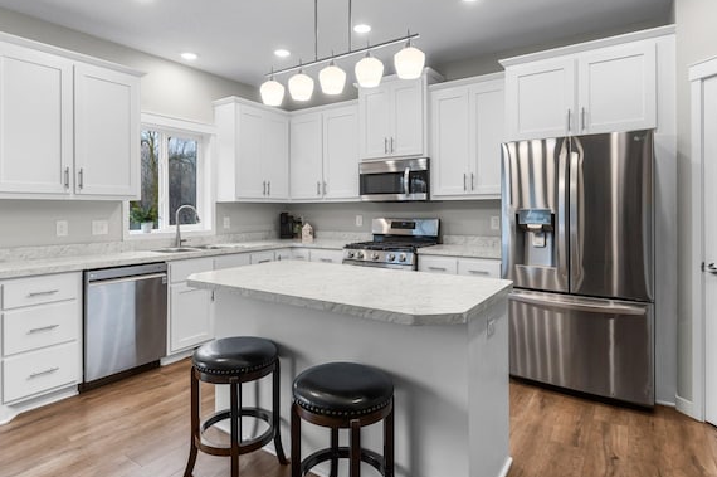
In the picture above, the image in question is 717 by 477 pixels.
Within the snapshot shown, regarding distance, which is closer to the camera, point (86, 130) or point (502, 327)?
point (502, 327)

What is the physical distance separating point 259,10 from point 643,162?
9.31 ft

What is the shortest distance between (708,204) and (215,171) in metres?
4.19

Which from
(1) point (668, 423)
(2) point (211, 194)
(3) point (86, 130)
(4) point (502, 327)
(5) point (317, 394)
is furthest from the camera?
(2) point (211, 194)

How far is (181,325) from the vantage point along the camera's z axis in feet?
12.1

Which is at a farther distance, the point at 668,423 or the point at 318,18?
the point at 318,18

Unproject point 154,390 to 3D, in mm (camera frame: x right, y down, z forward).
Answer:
(-1477, 1097, 3125)

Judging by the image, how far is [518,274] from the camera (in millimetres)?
3256

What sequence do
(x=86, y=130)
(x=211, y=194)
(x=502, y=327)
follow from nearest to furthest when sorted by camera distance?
1. (x=502, y=327)
2. (x=86, y=130)
3. (x=211, y=194)

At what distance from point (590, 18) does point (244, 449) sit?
151 inches

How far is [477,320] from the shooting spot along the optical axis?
5.91 ft

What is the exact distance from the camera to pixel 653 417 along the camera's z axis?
281cm

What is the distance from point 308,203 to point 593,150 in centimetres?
337

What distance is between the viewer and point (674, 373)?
9.64 ft

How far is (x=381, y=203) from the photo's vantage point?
16.3ft

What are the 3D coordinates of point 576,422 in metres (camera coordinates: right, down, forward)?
(1.32, 1.11, 2.73)

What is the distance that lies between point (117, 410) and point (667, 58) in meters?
4.24

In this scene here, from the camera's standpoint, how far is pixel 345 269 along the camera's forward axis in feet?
8.48

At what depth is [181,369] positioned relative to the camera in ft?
11.6

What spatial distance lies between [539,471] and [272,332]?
149 centimetres

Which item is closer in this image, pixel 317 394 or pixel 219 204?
pixel 317 394

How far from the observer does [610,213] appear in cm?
291

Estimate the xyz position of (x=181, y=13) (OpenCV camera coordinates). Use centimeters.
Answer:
(-133, -169, 321)
